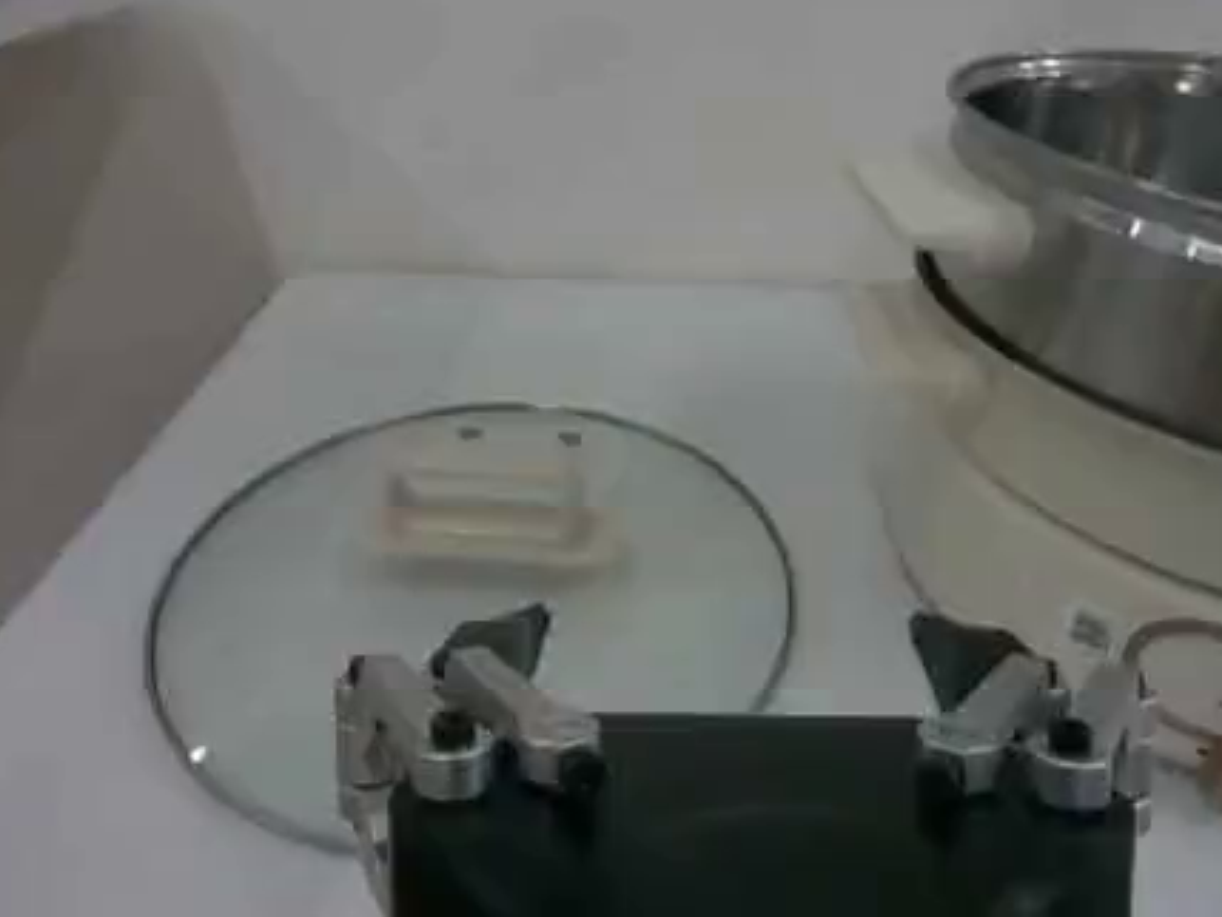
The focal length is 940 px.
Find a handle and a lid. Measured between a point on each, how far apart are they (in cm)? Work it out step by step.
Handle: at (952, 212), depth ≈ 32.6 cm
Lid: at (451, 514), depth ≈ 43.7 cm
Gap across the image ≈ 23.4 cm
Depth gap = 43.7 - 32.6 = 11.1 cm
Straight-line distance = √(gap across the image² + depth gap²) = √(23.4² + 11.1²) = 25.9 cm
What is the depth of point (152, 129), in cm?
67.6
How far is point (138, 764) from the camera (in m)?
0.35
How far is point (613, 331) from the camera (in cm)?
65.7
